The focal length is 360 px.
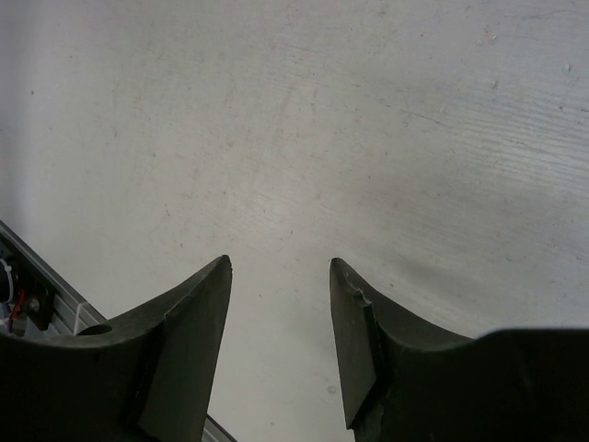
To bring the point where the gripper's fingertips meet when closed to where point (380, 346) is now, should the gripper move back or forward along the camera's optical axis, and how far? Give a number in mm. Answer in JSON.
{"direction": "back", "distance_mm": 83}

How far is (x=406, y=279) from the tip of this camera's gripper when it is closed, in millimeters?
102

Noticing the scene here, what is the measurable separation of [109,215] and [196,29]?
215 mm

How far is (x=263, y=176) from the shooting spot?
10.67 inches

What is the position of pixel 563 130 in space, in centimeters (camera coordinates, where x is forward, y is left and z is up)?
(17.0, -12.9, 4.6)

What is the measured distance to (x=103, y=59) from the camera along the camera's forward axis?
37.4cm

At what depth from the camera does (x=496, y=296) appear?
7.54 inches

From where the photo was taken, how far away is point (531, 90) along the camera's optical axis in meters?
0.176

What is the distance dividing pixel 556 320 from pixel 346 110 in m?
0.164

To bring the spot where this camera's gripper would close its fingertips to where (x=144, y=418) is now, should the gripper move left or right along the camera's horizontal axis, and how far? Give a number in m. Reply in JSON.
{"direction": "left", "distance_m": 0.023}

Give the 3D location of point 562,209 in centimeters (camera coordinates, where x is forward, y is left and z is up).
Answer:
(17.3, -13.0, 0.8)

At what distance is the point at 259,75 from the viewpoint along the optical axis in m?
0.265

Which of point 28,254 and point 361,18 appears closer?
point 361,18

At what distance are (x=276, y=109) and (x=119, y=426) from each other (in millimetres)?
232

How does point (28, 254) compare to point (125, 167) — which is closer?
point (125, 167)

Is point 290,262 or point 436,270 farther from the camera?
point 290,262

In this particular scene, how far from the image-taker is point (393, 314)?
8.8cm

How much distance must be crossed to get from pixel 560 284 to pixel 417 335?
14.9 cm

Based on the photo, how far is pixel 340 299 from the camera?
0.390ft

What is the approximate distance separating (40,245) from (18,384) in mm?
549

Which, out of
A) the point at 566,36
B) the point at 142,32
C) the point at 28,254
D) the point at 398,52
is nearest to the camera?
the point at 566,36

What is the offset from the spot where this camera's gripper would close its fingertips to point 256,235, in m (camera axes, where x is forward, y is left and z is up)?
(0.130, 0.023, 0.010)

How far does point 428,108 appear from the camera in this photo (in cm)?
20.3

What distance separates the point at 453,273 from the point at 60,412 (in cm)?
19.7

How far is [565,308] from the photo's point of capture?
175 mm

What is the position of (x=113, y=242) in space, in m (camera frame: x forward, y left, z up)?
(0.390, 0.197, -0.018)

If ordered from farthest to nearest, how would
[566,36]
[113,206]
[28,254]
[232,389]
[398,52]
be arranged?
[28,254] > [113,206] > [232,389] > [398,52] > [566,36]
